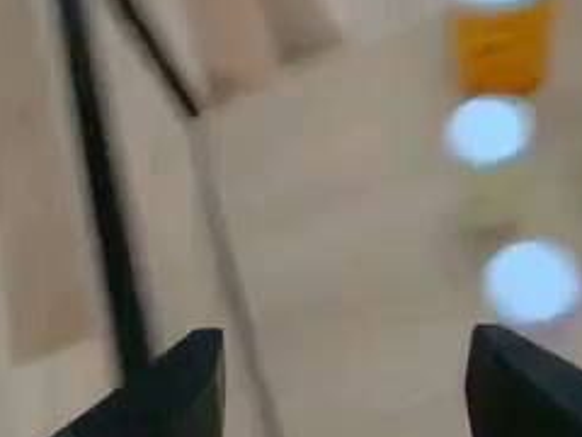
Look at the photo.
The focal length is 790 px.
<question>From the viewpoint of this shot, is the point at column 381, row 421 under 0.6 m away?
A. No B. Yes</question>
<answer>B.</answer>
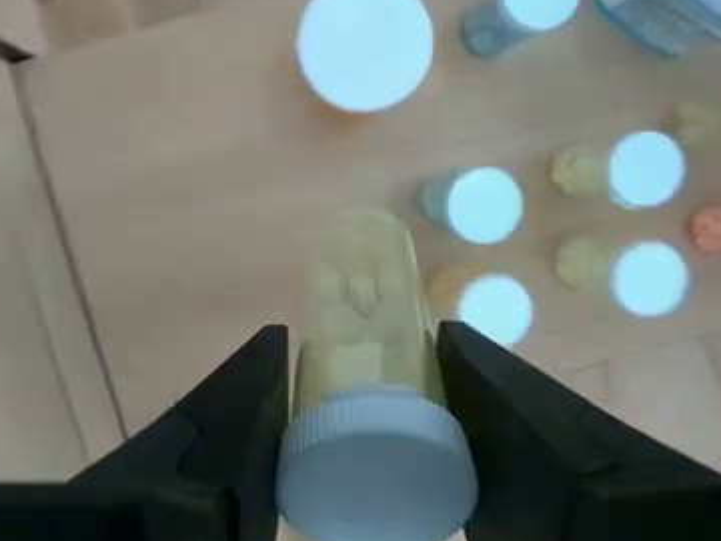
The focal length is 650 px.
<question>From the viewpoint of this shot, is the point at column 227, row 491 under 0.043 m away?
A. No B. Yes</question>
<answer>A.</answer>
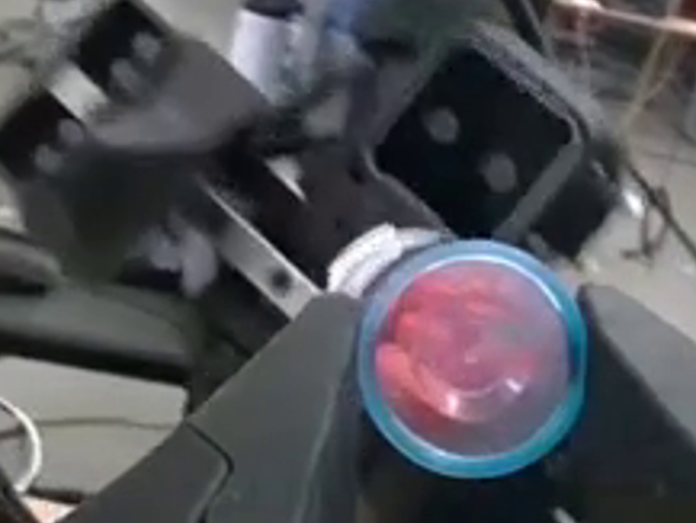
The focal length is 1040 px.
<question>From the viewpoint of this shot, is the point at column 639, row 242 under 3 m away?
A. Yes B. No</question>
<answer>B.</answer>
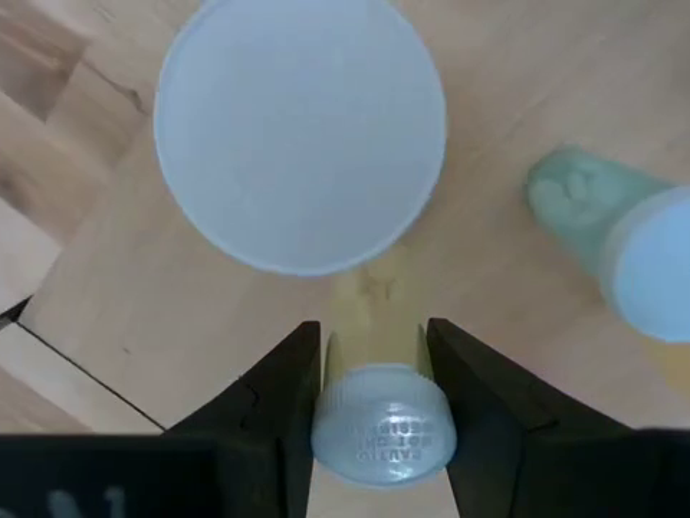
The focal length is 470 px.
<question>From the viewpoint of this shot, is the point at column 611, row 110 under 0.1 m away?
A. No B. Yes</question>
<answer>A.</answer>
